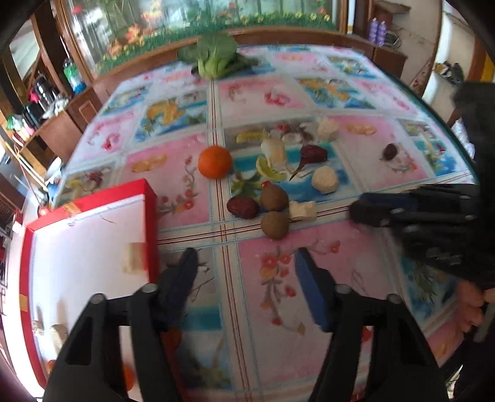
the brown round fruit at (274, 222) breadth: 2.2 centimetres
estimated depth of the brown round fruit at (274, 222): 14.2 centimetres
